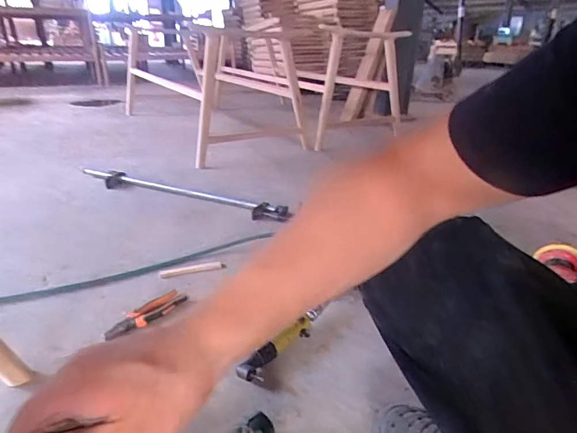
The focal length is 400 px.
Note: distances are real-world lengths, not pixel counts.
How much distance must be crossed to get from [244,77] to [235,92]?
0.142m

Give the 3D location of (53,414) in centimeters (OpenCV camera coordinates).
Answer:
(-12.8, 10.8, 21.7)

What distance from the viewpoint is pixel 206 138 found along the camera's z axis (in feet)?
5.900

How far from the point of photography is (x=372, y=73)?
7.304 feet

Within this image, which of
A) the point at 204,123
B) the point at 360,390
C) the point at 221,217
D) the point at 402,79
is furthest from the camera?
the point at 402,79

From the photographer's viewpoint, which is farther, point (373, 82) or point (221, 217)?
point (373, 82)

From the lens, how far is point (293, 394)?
0.729 metres

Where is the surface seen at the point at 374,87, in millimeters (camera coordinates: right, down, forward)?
(498, -748, 2303)

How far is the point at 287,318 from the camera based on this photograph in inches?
11.39

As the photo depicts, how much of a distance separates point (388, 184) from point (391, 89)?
2.001 m

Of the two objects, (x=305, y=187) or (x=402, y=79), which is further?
(x=402, y=79)

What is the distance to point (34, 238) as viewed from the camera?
3.889ft

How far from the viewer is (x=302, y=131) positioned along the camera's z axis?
2.098 m

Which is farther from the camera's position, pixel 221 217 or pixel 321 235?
pixel 221 217

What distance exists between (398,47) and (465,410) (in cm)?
195.6

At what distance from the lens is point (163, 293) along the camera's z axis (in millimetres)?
952

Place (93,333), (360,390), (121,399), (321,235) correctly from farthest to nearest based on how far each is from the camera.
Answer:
(93,333), (360,390), (321,235), (121,399)

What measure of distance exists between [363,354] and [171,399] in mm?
635

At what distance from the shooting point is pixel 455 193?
0.318 meters

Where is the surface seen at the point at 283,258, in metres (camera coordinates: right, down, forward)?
(-0.004, 0.030, 0.287)

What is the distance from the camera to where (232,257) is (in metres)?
1.144

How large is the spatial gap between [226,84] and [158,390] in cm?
263.6

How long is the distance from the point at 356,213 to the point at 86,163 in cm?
183.3
